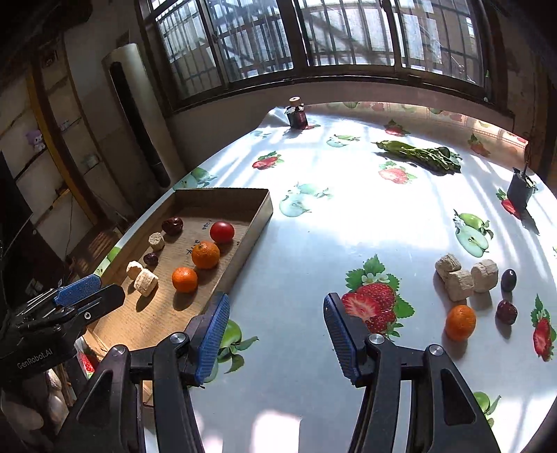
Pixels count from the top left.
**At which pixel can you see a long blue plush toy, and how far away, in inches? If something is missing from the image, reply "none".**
none

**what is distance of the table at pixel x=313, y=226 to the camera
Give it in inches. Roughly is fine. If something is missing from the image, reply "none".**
11

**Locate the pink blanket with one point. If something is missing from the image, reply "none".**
none

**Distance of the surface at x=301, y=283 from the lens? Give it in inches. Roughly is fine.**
9

